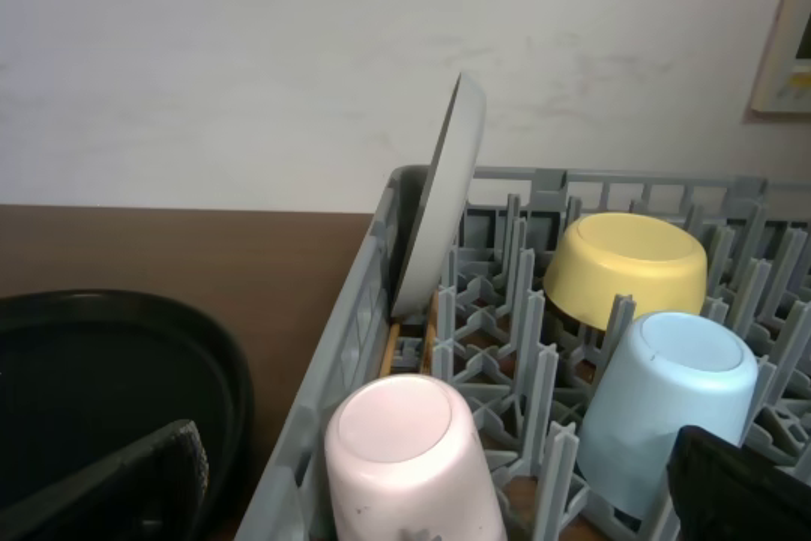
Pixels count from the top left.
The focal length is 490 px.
If the gripper were to line up with the shallow black tray at (93, 365), would it shift left or right?
a: right b: left
Answer: b: left
How far does the arm still need to advance before the fingertips are even with the light-blue cup at (676, 382)?
a: 97 mm b: 154 mm c: 38 mm d: 61 mm
Answer: a: 97 mm
How much left-right adjustment before the fingers are lined up with the light-blue cup at (676, 382)?
a: right by 103 mm b: left by 103 mm
Answer: a: right by 103 mm
Tell me how much farther the gripper must advance to line up with the shallow black tray at (93, 365).
a: 488 mm b: 1038 mm c: 230 mm
Answer: c: 230 mm
